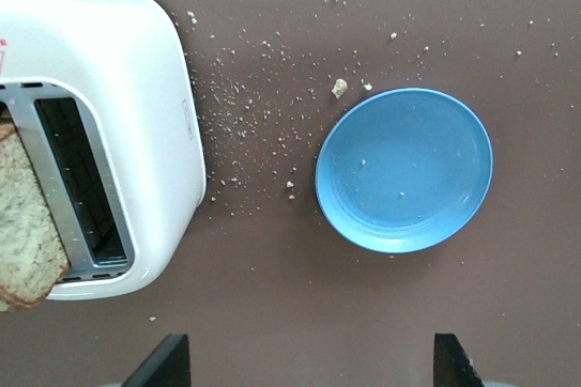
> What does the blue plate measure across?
0.195 m or so.
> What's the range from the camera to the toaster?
Close to 0.254 m.
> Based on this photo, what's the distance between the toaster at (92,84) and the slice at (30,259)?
Estimated: 0.122 m.
